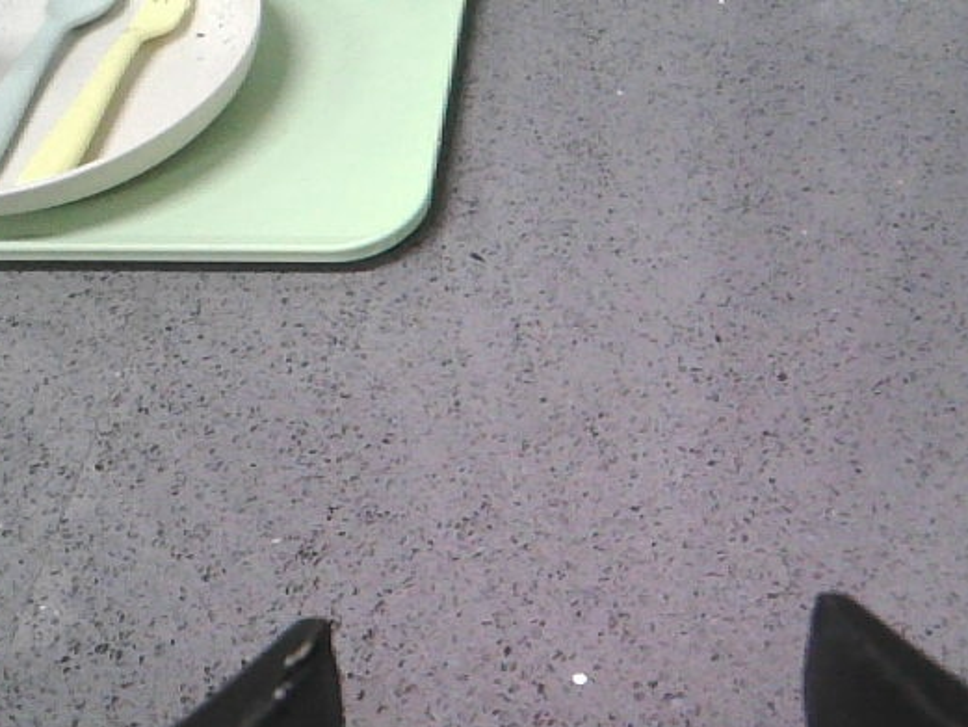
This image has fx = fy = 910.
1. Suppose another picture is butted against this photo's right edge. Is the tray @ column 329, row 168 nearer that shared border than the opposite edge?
no
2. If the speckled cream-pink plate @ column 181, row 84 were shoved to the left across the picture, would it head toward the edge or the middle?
the edge
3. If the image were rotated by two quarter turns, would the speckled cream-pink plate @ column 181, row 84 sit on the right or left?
right
